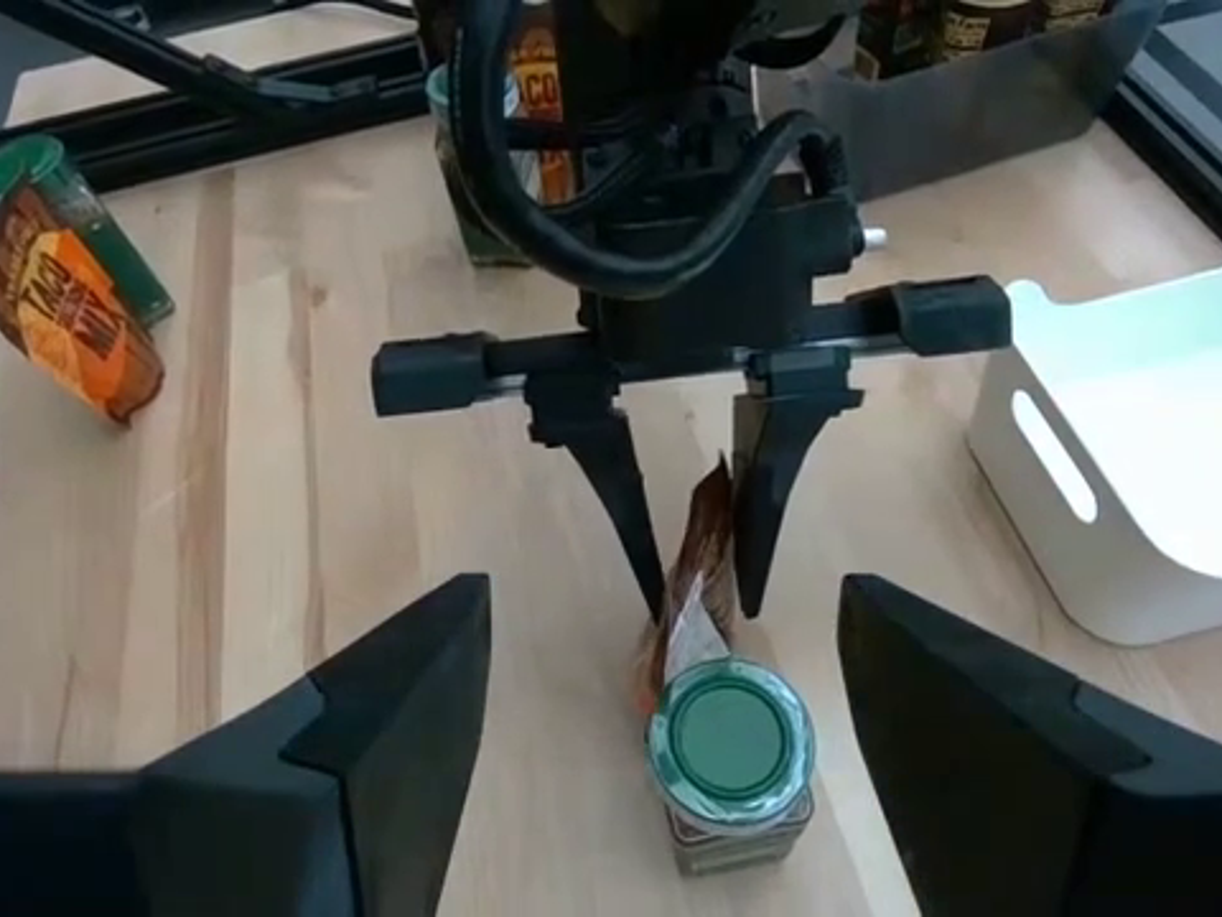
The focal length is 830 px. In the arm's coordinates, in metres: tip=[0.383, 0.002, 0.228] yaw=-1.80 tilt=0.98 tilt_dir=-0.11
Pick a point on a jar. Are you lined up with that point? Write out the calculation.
Jar: pixel (731, 750)
Where the gripper would land if lowered vertically: (712, 814)
Offset right in the picture ≈ 0.007 m
Offset up in the picture ≈ 0.016 m
Picture right, in the arm's axes = (cos(yaw), sin(yaw)) = (cos(-1.80), sin(-1.80)) = (-0.227, -0.974)
Picture up, in the arm's axes = (-sin(yaw), cos(yaw)) = (0.974, -0.227)
Move = offset right * picture right + offset up * picture up = 0.007 * (-0.227, -0.974) + 0.016 * (0.974, -0.227) = (0.014, -0.010) m
New position = tip + move = (0.383, 0.002) + (0.014, -0.010) = (0.397, -0.008) m
Length of the move = sqrt(0.014^2 + (-0.010)^2) = 0.017 m
Lined up (within 0.02 m)? 0.017 < 0.02, so yes
